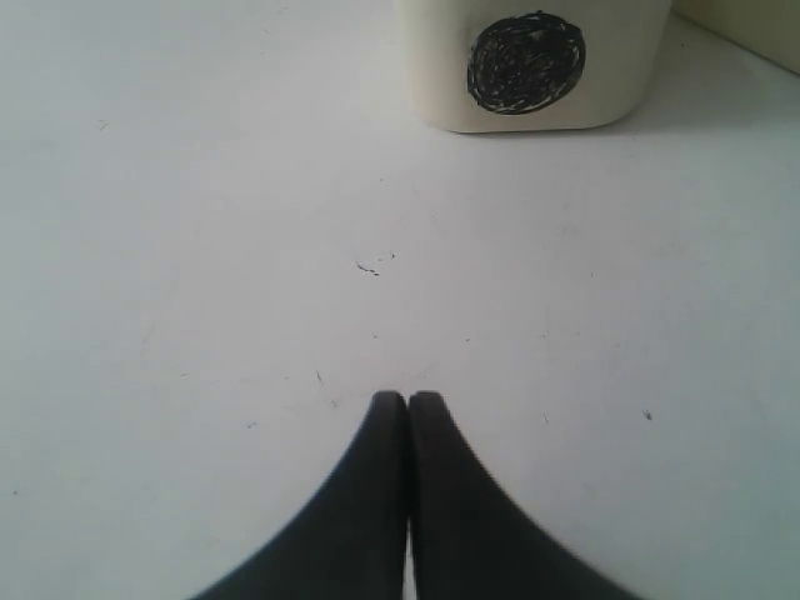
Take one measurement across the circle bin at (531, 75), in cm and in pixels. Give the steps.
Physical span ≈ 12.7 cm
Edges: (408, 66), (651, 66)
Span in pixels = 651 − 408 = 243 px
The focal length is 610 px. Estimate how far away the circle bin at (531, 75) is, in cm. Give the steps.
Depth = focal length × physical span ÷ span in pixels = 610 × 12.7 ÷ 243 = 31.9 cm
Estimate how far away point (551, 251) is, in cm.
31.9
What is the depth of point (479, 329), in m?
0.29
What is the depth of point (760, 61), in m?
0.40
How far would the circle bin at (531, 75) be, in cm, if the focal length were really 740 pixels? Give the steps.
Depth = focal length × physical span ÷ span in pixels = 740 × 12.7 ÷ 243 = 38.7 cm
